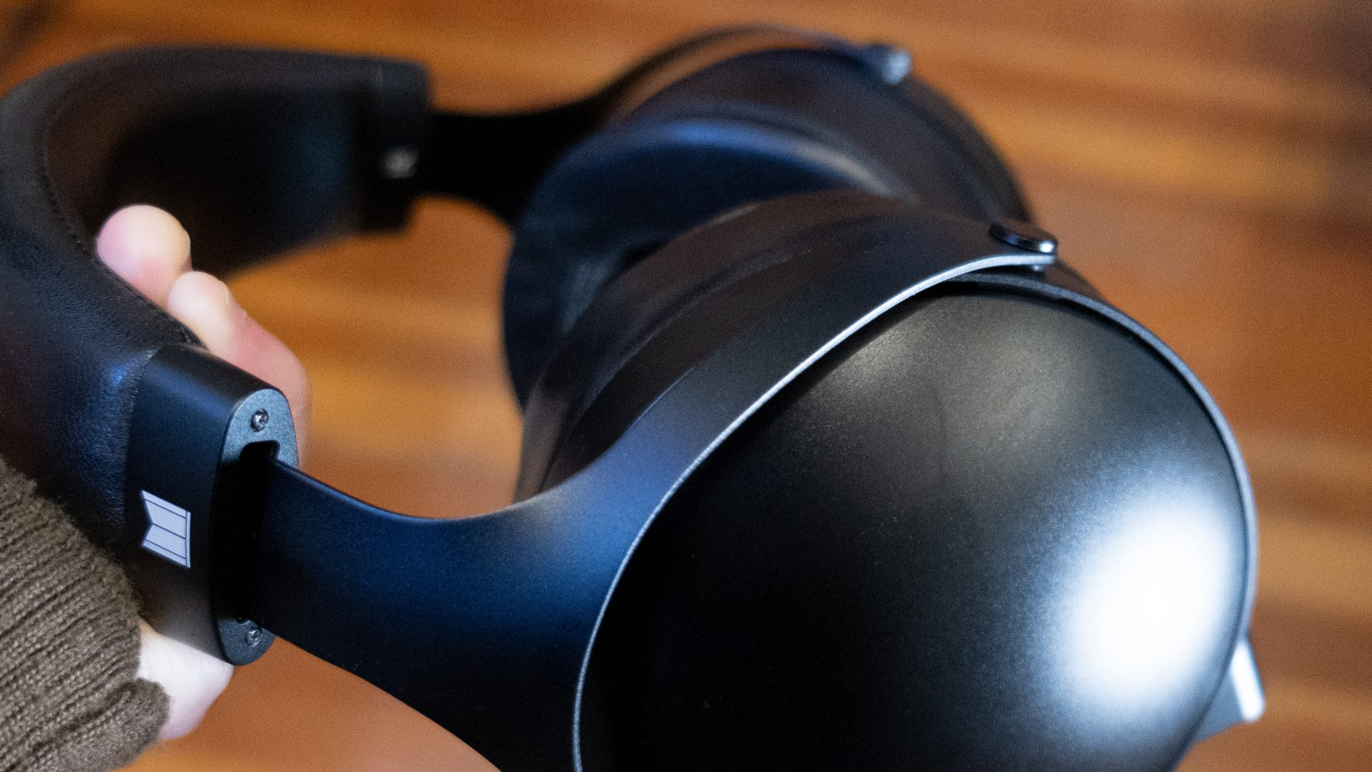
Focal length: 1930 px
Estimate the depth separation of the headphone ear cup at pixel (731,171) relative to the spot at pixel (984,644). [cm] About 10.1 centimetres
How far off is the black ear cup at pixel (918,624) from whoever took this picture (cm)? About 27.6 centimetres
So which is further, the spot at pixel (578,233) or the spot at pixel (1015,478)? The spot at pixel (578,233)
